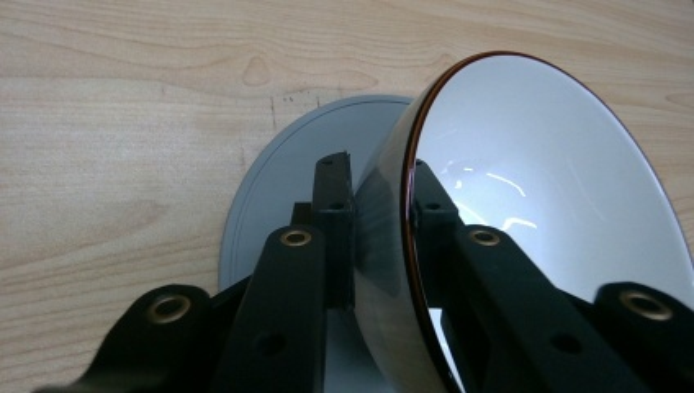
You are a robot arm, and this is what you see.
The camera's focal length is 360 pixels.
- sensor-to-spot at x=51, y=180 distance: 4.7 in
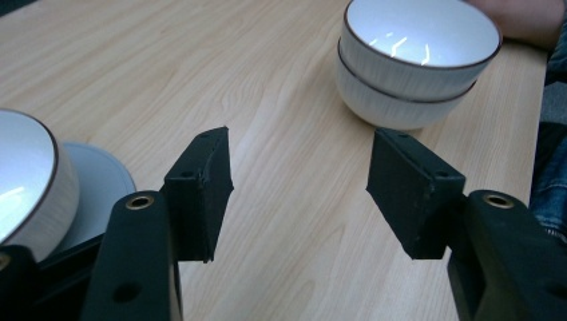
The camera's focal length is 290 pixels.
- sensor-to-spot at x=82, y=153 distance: 9.7 in
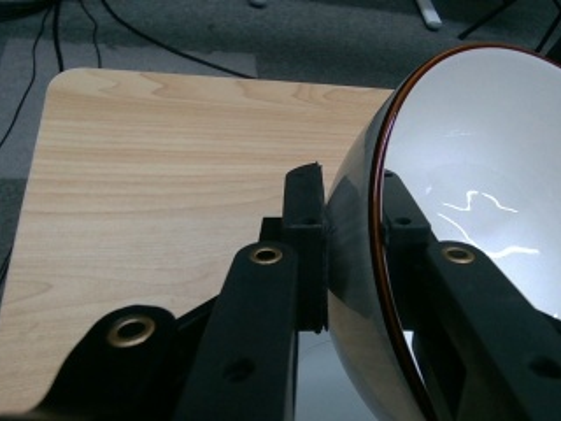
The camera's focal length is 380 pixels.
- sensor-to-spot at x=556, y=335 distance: 2.1 in
